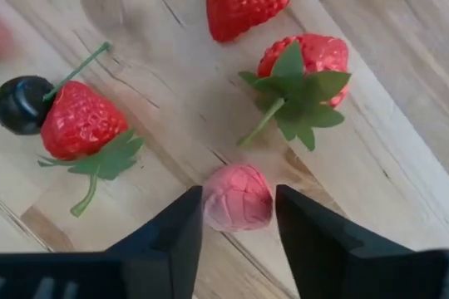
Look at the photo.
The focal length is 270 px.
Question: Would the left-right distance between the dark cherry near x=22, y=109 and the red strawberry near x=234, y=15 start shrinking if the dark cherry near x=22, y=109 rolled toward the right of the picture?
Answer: Yes

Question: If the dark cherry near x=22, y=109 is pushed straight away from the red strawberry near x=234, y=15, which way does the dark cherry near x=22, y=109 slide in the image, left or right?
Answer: Left

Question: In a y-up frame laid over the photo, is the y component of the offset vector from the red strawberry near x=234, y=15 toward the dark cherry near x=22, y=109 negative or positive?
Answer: Negative

